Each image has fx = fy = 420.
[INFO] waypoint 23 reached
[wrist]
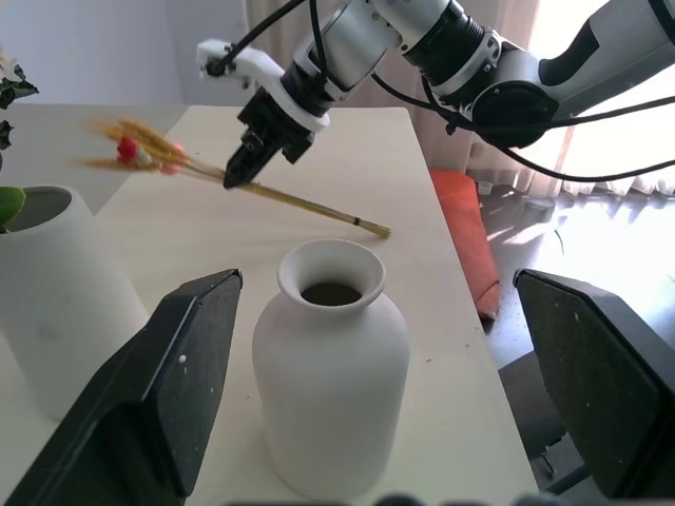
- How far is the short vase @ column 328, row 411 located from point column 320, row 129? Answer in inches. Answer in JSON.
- {"estimate_in": 10.0}
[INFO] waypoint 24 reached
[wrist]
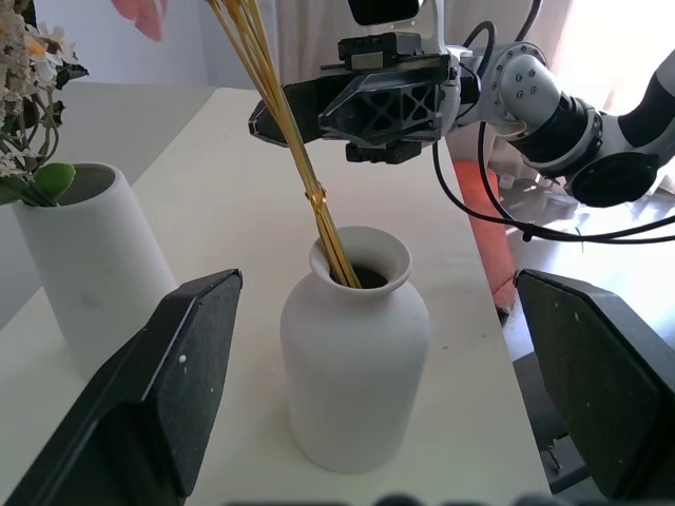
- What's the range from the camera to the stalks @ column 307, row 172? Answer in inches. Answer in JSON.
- {"estimate_in": 6.4}
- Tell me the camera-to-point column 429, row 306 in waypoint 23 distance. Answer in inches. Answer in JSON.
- {"estimate_in": 13.5}
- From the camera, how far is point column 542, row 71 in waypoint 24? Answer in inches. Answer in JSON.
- {"estimate_in": 11.7}
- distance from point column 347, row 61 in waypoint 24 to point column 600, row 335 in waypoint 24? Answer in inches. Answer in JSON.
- {"estimate_in": 7.7}
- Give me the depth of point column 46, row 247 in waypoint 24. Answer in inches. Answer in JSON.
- {"estimate_in": 8.3}
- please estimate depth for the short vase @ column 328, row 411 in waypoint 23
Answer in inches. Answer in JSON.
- {"estimate_in": 7.1}
